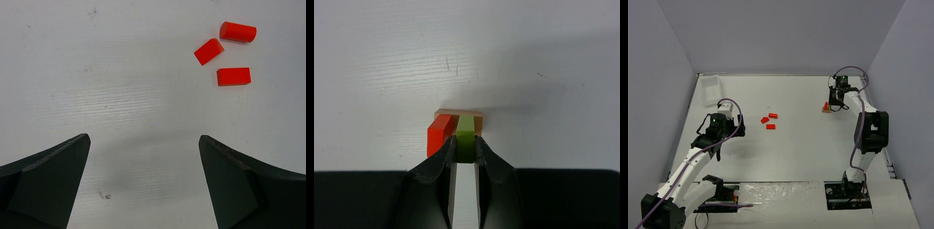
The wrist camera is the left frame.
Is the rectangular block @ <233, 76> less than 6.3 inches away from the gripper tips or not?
no
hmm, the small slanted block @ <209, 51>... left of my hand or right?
right
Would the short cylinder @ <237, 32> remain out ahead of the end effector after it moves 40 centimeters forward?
no
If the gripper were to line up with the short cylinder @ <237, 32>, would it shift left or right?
right
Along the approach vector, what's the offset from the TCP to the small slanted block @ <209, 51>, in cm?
~17.5 centimeters
